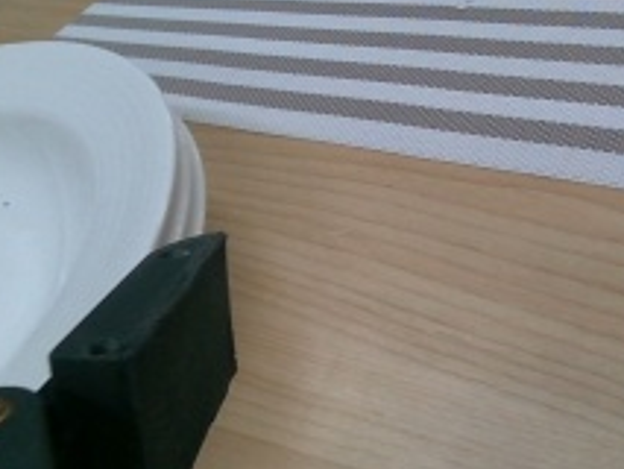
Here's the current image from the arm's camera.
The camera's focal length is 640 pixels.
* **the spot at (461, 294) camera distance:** 17.7 cm
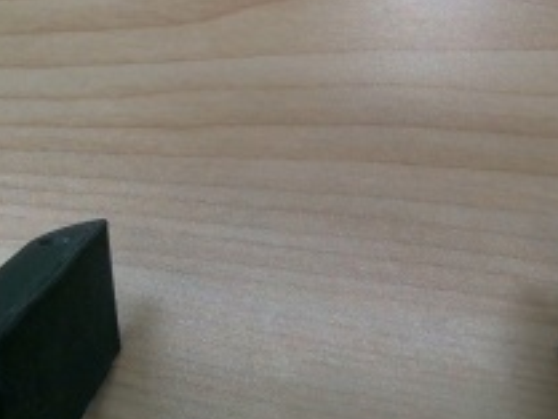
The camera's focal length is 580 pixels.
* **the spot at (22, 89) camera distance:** 13.1 cm
